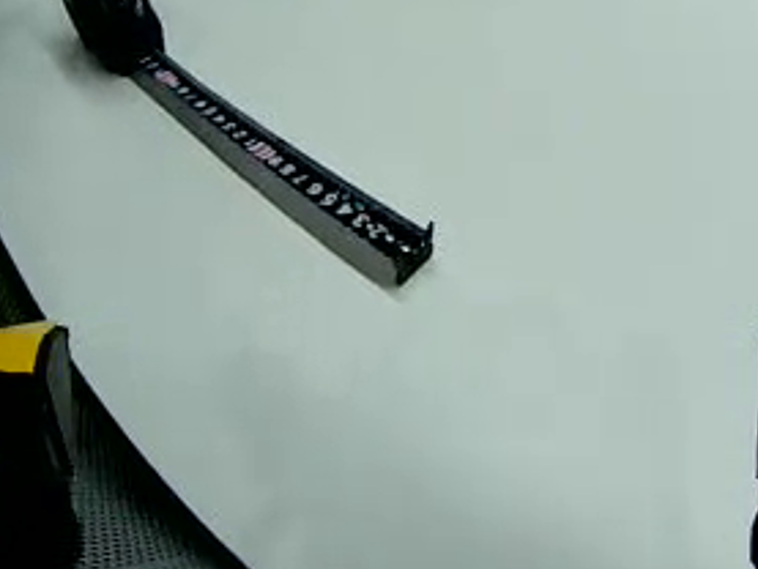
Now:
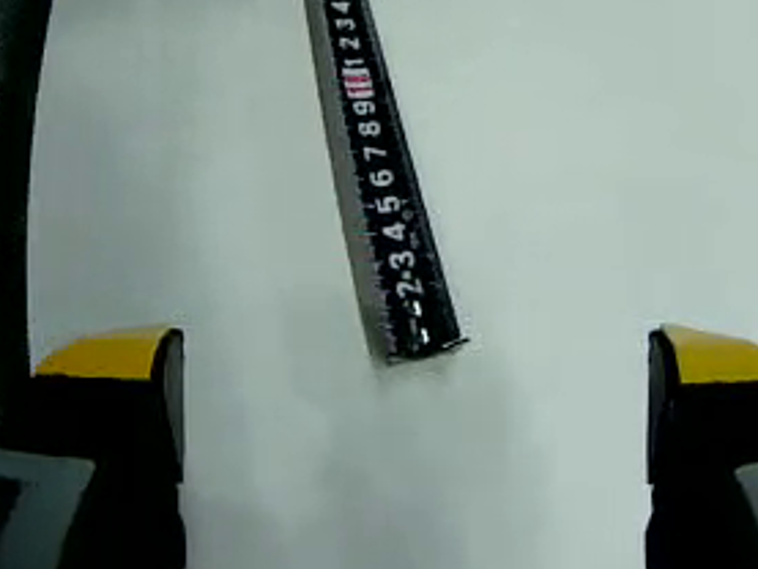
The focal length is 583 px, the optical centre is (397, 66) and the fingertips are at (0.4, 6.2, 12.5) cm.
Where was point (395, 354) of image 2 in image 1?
[401, 277]
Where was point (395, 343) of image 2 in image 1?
[391, 261]
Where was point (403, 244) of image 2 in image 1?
[354, 212]
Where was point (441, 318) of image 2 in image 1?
[411, 233]
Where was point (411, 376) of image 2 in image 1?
[417, 283]
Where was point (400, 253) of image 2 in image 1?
[357, 217]
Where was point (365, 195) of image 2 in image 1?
[312, 200]
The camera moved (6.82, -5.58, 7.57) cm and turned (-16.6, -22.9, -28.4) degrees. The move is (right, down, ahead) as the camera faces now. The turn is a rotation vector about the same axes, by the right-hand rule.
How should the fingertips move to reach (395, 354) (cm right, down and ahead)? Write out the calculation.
Same point in image 1: (401, 277)
Lens distortion: too large to triangulate
Depth ≈ 16.2 cm
Right of the camera ≈ -0.1 cm
Down from the camera ≈ 8.8 cm
Offset = (right, down, depth) − fingertips = (-0.1, 8.8, 16.2) − (0.4, 6.2, 12.5) = (-0.5, 2.6, 3.7) cm
Is that point where the fingertips would close? no
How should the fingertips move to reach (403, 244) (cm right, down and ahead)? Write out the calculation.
Same point in image 1: (354, 212)
Lens distortion: small
Without the rotation = (354, 212) rotated by (16.6, 22.9, 28.4) degrees = (559, 67)
Parallax in y = 67 − 244 = -177 px
Pixels from centre = 67 − 66 = 1 px
Depth = (focal length × move down − pixels from centre × move ahead) ÷ parallax = (583 × (-5.58) − 1 × 7.57) ÷ (-177) = (-3253.14 − 7.57) ÷ (-177) = -3260.71 ÷ (-177) = 18.4 cm
Right of the camera ≈ 0.2 cm
Down from the camera ≈ 5.8 cm
Offset = (right, down, depth) − fingertips = (0.2, 5.8, 18.4) − (0.4, 6.2, 12.5) = (-0.2, -0.4, 5.9) cm
Is that point where the fingertips would close? no
